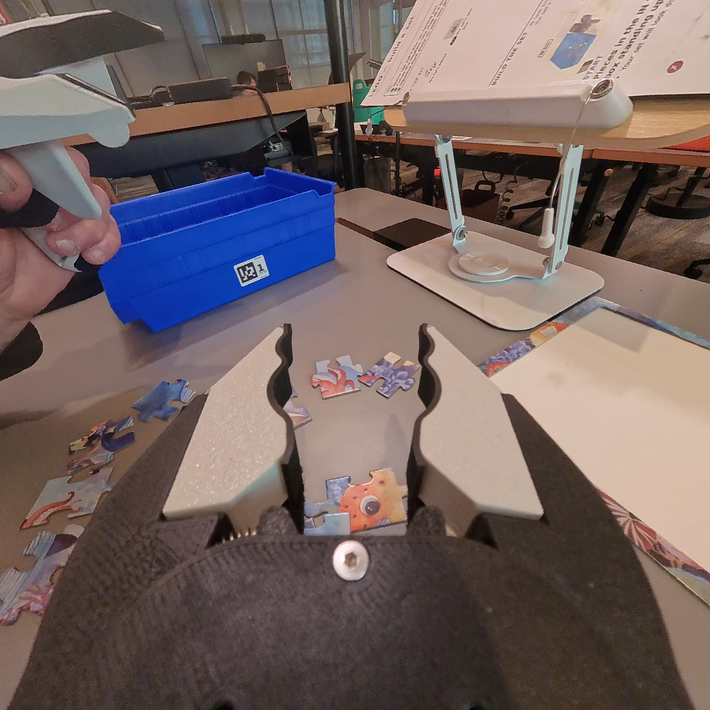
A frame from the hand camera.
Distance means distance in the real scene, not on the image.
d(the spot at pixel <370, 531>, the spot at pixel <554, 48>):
37.4 cm
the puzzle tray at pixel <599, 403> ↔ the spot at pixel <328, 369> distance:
21.7 cm
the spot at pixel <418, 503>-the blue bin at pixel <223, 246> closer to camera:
the spot at pixel <418, 503>
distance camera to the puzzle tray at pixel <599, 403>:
22.3 cm
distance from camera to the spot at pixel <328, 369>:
28.0 cm
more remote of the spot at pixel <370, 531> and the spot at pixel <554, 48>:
the spot at pixel <554, 48>
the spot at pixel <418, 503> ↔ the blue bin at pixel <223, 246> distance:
33.0 cm
